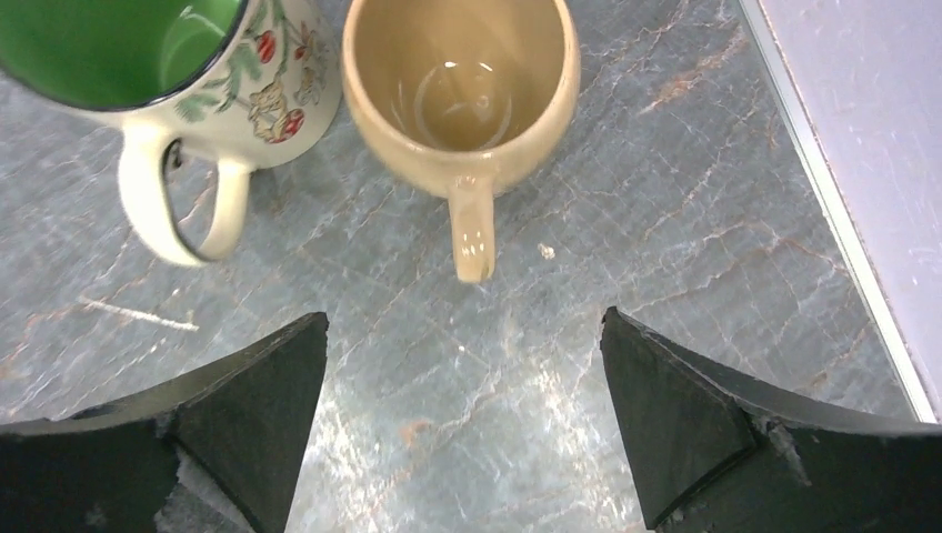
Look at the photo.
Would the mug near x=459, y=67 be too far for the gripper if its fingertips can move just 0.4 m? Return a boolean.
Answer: false
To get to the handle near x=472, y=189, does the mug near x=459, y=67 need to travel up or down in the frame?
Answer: down
